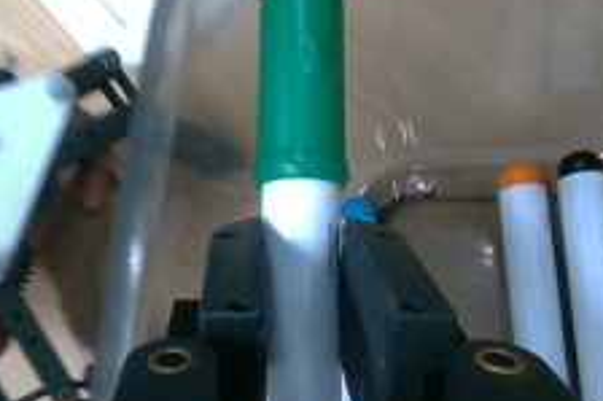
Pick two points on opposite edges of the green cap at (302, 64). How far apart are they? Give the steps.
Physical span ≈ 1.5 cm
Edge pixels: (259, 64), (343, 64)
Span in the image = 343 - 259 = 84 px
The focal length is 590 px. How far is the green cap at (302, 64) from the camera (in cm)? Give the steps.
Distance = focal length * physical span / span in the image = 590 * 1.5 / 84 = 10.5 cm
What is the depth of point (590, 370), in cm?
17.9
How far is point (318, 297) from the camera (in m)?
0.096
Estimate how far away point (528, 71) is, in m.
0.226
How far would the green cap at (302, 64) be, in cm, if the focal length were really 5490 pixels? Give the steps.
Distance = focal length * physical span / span in the image = 5490 * 1.5 / 84 = 98.0 cm
